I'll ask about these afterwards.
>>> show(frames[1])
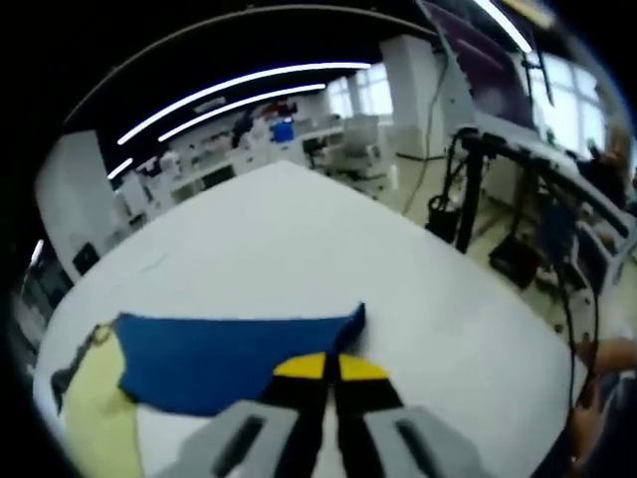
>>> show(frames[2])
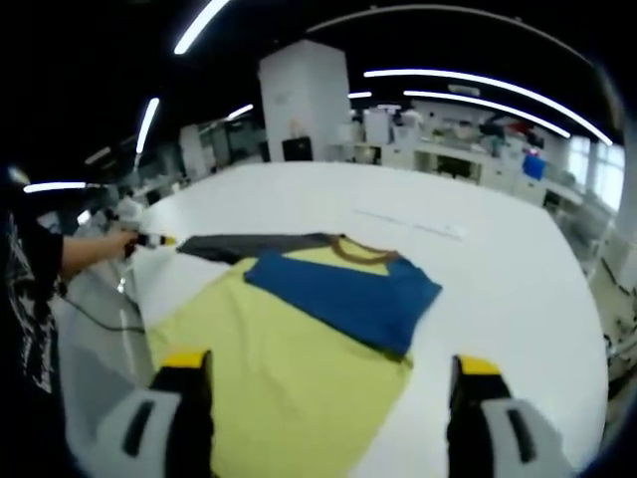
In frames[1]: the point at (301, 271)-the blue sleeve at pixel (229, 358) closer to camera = the blue sleeve at pixel (229, 358)
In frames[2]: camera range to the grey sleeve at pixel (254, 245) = 44.5 cm
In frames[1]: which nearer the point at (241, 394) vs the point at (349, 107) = the point at (241, 394)
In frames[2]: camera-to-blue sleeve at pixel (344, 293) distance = 31.2 cm
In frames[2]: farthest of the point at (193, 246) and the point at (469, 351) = the point at (193, 246)
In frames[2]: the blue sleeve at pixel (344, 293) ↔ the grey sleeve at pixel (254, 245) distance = 24.3 cm
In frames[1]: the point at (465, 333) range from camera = 14.2 cm
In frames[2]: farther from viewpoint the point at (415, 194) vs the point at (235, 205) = the point at (235, 205)
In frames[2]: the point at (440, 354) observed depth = 20.6 cm
